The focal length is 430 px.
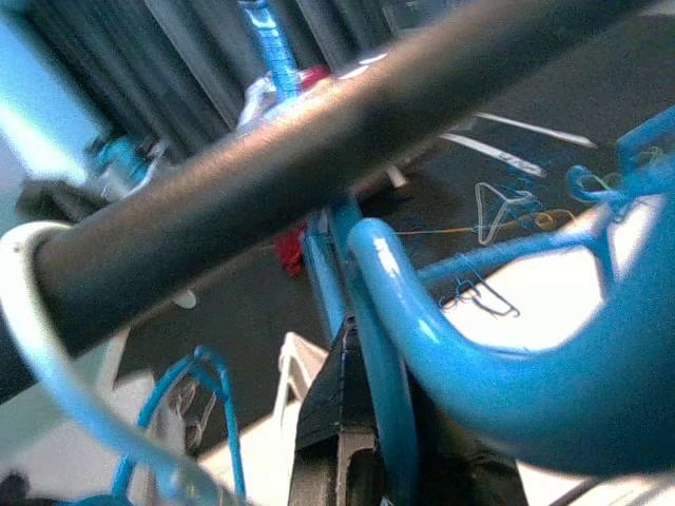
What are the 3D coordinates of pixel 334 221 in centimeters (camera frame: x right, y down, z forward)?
(-0.1, -0.6, 8.7)

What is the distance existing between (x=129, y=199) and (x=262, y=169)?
3.0cm

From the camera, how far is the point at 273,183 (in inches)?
3.34

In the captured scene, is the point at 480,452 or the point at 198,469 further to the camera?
the point at 198,469

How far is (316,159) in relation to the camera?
85 millimetres

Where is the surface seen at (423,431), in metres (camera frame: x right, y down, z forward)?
(0.013, 0.028, 0.066)

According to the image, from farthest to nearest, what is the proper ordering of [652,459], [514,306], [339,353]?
[514,306] → [339,353] → [652,459]

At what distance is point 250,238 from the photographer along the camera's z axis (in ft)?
0.293

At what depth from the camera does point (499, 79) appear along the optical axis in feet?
0.291

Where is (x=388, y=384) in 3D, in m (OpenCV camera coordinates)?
(0.007, 0.020, 0.064)

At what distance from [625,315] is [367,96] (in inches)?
2.37

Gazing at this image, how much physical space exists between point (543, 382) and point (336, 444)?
1.20 inches

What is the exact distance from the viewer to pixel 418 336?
2.43 inches

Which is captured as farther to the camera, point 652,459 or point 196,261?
point 196,261

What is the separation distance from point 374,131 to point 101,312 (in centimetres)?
6.7

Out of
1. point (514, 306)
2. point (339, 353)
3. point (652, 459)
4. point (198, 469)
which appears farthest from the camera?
point (514, 306)

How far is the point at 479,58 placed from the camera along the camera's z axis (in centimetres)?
8.6

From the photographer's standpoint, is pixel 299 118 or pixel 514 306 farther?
pixel 514 306

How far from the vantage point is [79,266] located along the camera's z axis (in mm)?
85

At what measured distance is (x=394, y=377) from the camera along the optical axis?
64mm

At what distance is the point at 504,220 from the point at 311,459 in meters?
1.341

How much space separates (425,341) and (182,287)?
0.057 m

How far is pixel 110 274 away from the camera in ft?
0.280
